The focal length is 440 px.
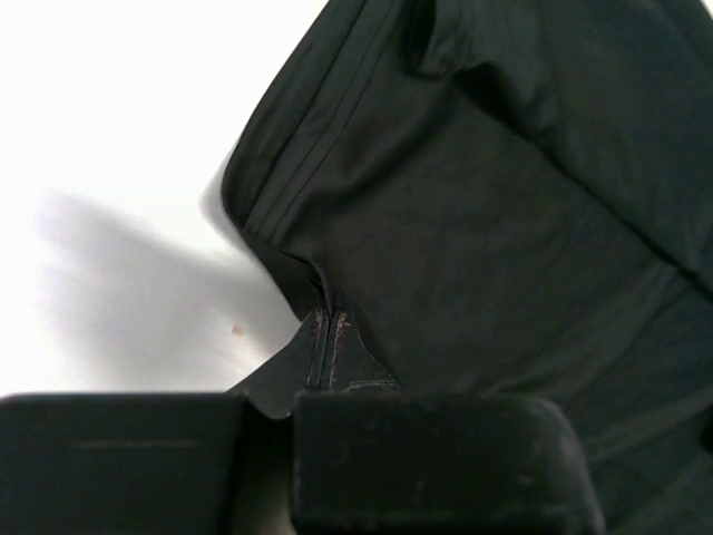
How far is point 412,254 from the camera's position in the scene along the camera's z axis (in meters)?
0.23

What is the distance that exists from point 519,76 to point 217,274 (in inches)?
6.86

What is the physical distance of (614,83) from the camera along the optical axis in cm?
23.9

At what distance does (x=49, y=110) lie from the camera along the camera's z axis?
167 mm

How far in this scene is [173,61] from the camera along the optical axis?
175mm

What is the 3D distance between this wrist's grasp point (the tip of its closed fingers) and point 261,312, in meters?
0.08

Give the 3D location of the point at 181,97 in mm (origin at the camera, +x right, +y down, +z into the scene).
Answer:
(-69, -72, 179)

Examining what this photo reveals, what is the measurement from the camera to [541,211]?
255 mm

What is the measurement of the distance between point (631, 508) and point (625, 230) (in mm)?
242

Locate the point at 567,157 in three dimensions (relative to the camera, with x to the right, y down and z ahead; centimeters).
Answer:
(12.3, -6.4, 24.3)

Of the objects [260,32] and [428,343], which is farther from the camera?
[428,343]

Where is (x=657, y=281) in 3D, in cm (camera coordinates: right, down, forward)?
(21.1, 0.7, 29.5)

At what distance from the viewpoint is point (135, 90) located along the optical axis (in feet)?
0.57

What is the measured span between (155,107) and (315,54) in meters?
0.07

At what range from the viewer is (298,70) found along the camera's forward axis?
0.19 meters

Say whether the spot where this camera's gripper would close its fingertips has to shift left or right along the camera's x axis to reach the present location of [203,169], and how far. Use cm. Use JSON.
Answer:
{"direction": "left", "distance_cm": 5.7}

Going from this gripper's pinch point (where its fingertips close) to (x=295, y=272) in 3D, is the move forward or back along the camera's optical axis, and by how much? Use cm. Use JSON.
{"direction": "forward", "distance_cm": 6.1}

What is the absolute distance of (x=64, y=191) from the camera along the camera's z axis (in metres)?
0.18

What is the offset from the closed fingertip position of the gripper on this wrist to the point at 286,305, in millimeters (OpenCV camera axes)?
(-25, 0, 70)

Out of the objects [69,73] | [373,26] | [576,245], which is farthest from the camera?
[576,245]

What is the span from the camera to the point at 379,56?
19.9 centimetres

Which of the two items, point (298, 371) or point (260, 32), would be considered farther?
point (260, 32)

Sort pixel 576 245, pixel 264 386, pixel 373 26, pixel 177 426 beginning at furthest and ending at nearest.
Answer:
pixel 576 245 > pixel 373 26 > pixel 264 386 > pixel 177 426

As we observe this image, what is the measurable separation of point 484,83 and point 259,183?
0.401 feet

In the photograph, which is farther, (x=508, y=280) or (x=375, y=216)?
(x=508, y=280)

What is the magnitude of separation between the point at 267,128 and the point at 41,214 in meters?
0.10

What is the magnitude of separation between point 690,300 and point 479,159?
0.21m
